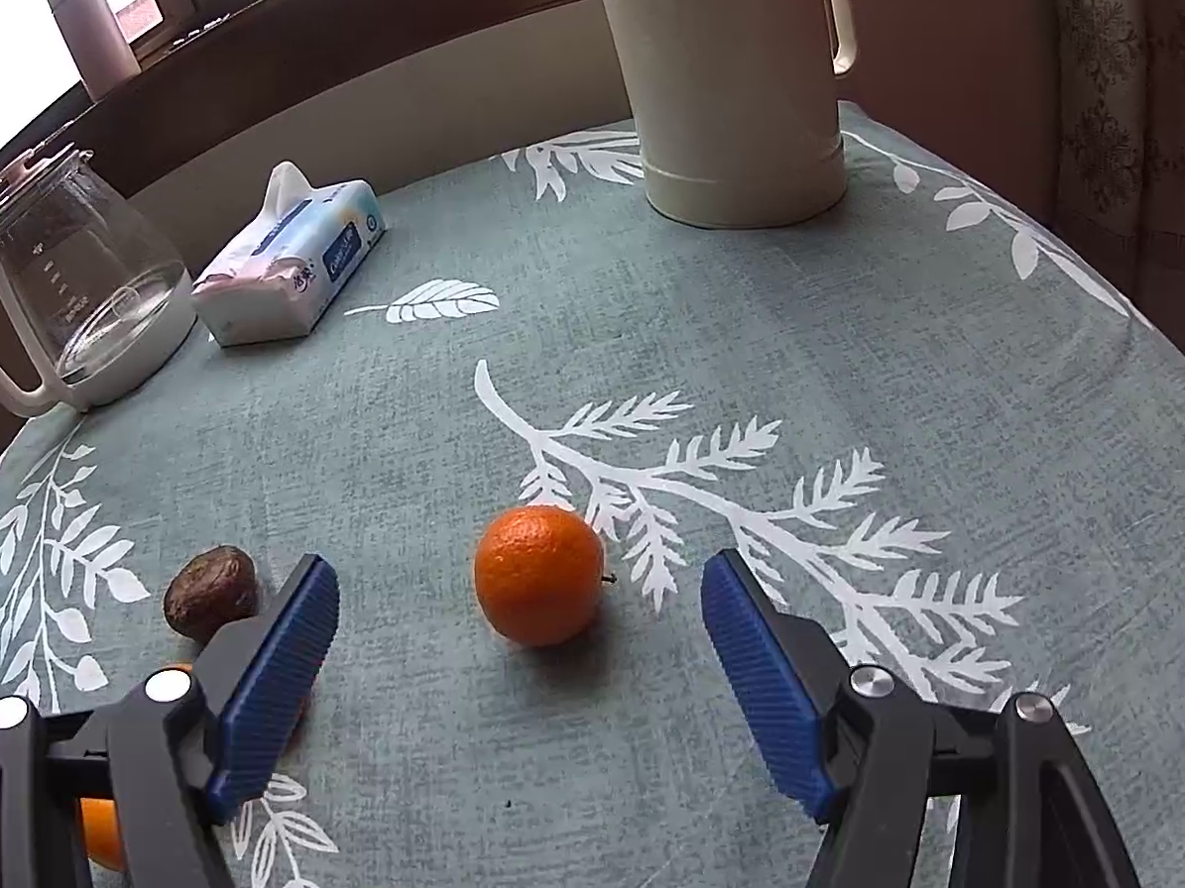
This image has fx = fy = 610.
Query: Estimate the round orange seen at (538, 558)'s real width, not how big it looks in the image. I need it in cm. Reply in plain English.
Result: The width across the round orange seen at (538, 558) works out to 3.4 cm.
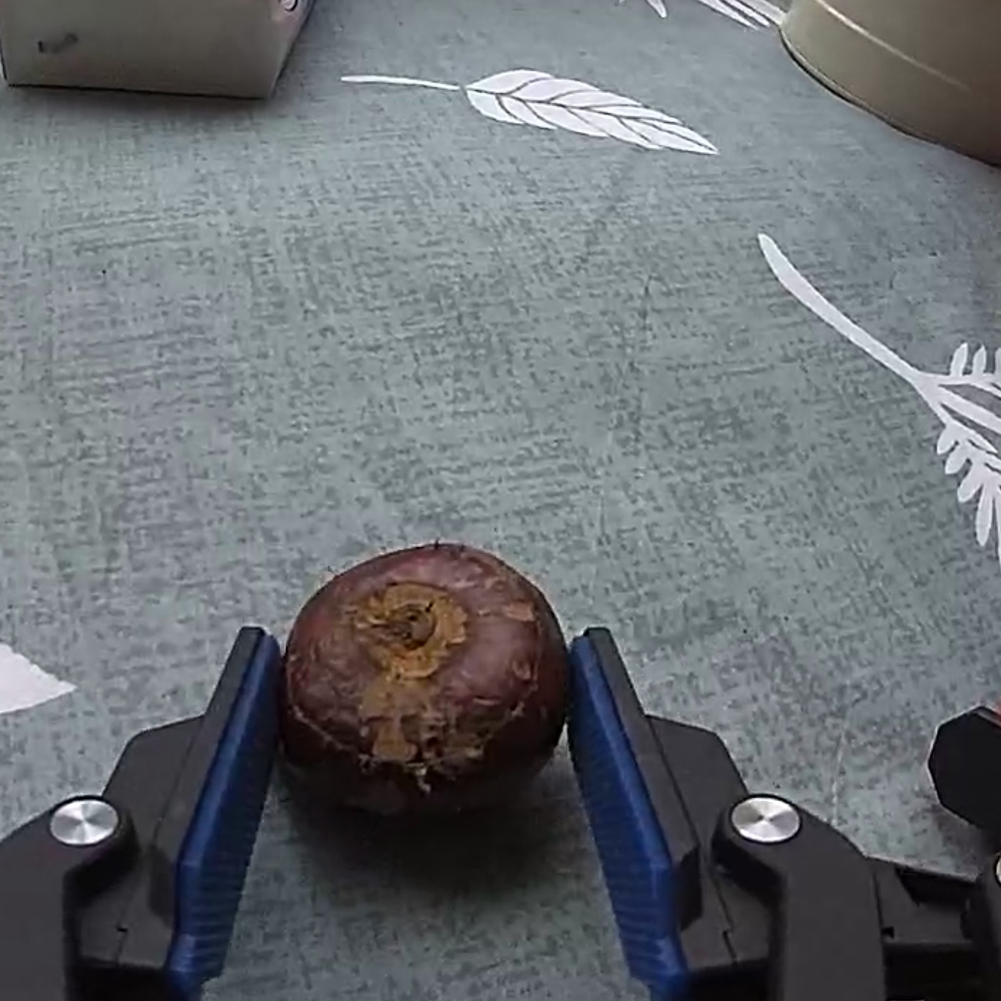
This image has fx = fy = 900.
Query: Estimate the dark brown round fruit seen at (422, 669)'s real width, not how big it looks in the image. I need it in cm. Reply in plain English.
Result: The width across the dark brown round fruit seen at (422, 669) works out to 3.8 cm.
